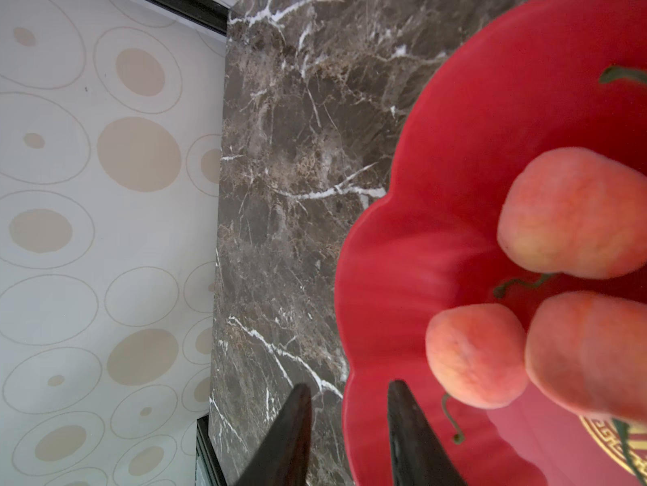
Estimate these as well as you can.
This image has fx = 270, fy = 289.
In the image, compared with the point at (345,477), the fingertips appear higher.
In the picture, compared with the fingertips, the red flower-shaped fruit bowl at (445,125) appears higher.
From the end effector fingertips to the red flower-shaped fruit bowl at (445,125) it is 10.2 centimeters.
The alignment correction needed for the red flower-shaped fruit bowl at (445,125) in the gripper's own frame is 3.7 centimeters to the right and 7.8 centimeters up.
